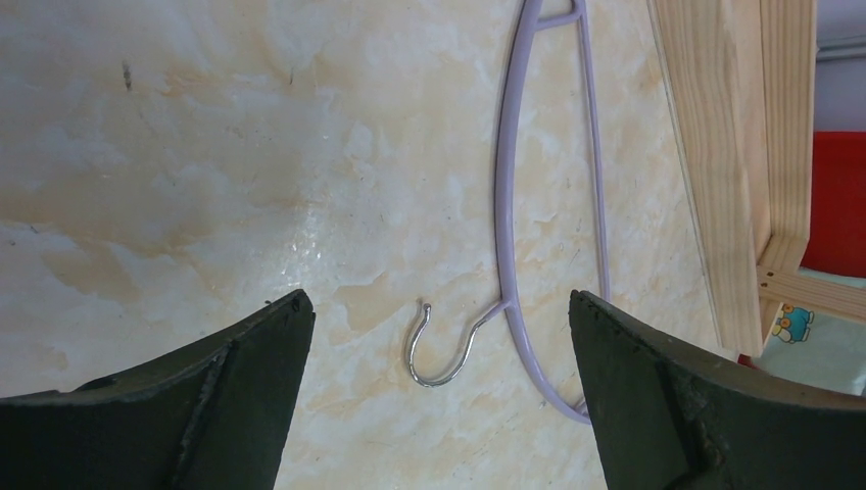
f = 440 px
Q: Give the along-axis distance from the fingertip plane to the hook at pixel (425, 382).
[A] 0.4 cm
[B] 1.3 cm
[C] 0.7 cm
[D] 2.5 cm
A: [D] 2.5 cm
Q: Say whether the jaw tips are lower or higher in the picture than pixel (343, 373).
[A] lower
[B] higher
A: [B] higher
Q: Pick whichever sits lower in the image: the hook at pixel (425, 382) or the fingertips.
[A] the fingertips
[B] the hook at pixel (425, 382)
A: [B] the hook at pixel (425, 382)
